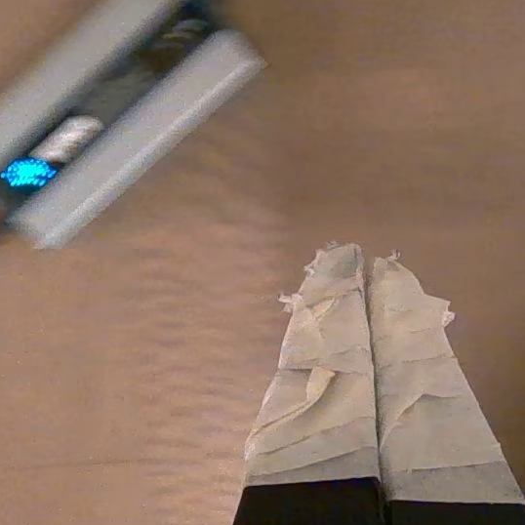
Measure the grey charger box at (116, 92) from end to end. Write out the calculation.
Real span ≈ 19.6 cm
Endpoints: (1, 196), (205, 13)
Span in the image = √((205 − 1)² + (196 − 13)²) = 274 px
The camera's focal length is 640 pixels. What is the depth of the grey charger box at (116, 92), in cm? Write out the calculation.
Depth = focal length × real span / span in the image = 640 × 19.6 / 274 = 45.8 cm
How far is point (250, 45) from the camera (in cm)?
49.4
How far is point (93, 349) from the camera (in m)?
0.54
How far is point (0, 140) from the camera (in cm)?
44.8
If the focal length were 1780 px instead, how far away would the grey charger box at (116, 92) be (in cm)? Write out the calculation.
Depth = focal length × real span / span in the image = 1780 × 19.6 / 274 = 127.3 cm
